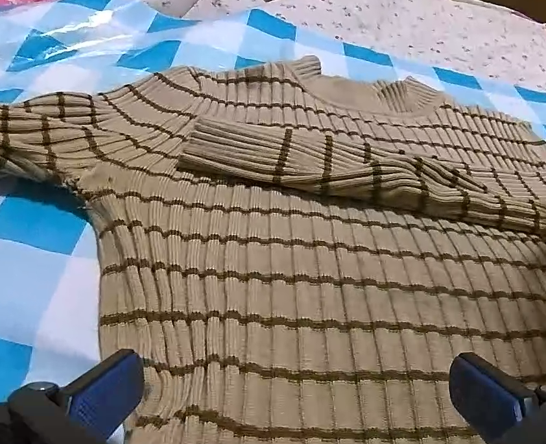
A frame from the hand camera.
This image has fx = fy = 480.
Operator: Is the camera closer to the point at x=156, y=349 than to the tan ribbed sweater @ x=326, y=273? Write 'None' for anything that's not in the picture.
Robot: Yep.
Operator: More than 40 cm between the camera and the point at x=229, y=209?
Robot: Nope.
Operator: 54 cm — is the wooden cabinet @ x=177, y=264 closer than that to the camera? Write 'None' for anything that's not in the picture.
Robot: None
